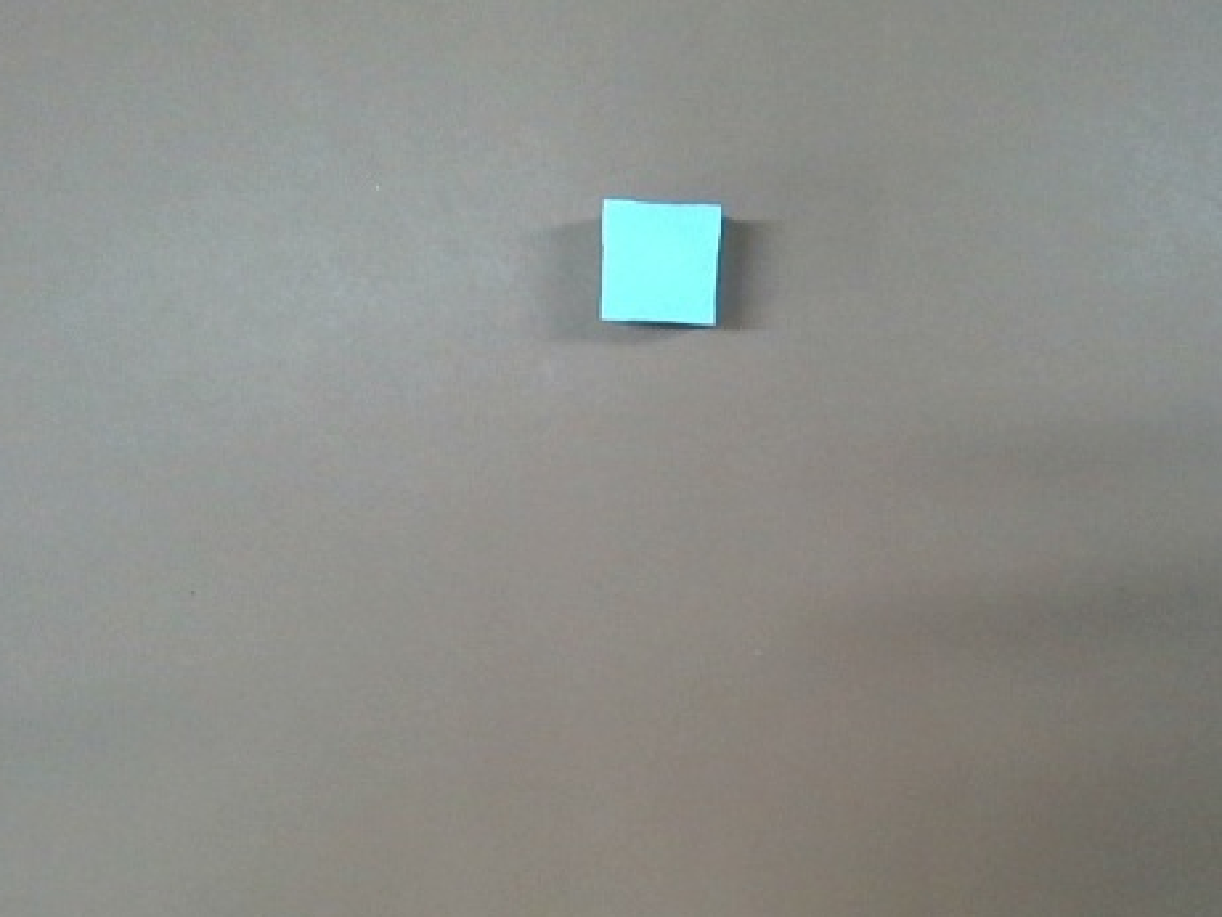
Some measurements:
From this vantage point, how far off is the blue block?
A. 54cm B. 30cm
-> A
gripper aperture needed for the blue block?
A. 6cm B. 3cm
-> A
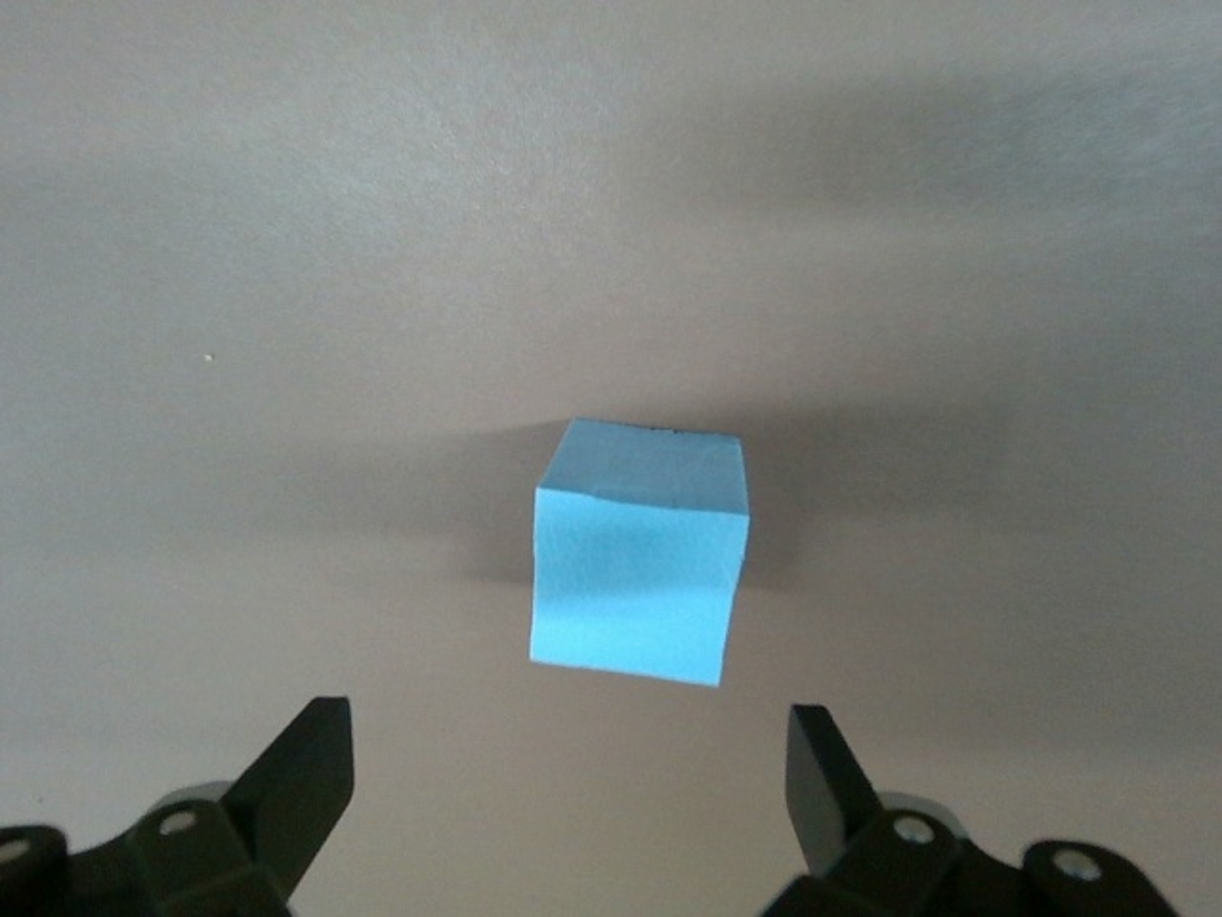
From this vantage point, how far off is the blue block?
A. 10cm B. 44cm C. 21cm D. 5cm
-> C
